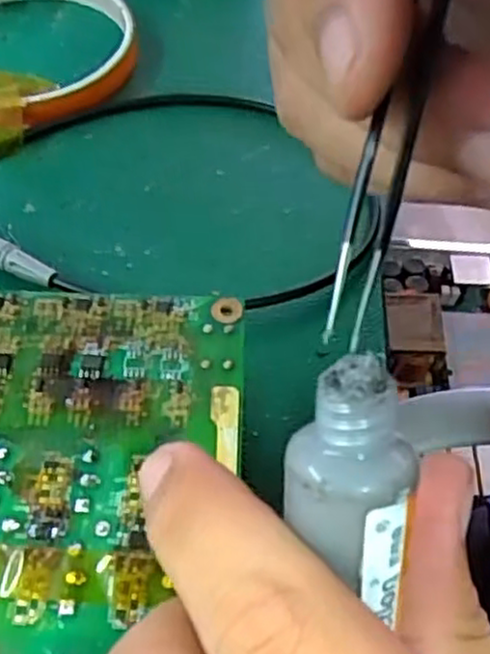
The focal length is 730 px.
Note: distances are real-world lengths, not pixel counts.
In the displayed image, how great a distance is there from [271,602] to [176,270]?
0.492 ft

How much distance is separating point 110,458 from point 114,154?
136mm

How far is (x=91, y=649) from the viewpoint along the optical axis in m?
0.13

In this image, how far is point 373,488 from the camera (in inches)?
3.62

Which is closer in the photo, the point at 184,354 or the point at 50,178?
the point at 184,354

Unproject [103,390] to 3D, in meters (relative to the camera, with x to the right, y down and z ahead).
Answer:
(-0.032, 0.014, 0.161)

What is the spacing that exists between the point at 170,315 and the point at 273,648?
99 millimetres

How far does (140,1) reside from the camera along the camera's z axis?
1.001 feet

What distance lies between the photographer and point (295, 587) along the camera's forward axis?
0.09 metres

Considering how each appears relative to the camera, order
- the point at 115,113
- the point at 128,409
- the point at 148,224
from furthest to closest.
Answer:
the point at 115,113 → the point at 148,224 → the point at 128,409

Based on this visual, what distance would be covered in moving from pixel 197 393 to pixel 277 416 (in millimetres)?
43

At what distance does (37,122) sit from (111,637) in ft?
0.61

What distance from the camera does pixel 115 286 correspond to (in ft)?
0.73

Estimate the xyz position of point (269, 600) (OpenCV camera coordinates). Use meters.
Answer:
(0.003, 0.033, 0.088)

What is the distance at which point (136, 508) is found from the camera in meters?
0.15

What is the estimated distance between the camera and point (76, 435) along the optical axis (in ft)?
0.51

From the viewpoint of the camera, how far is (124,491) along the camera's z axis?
148 millimetres

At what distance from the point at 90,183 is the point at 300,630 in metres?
0.19

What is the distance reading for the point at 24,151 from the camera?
0.25 m

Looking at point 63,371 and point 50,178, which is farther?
point 50,178

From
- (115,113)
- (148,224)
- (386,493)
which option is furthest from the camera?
(115,113)

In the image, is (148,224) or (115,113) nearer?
(148,224)

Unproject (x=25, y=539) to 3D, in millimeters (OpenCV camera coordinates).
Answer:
(-43, 42, 141)
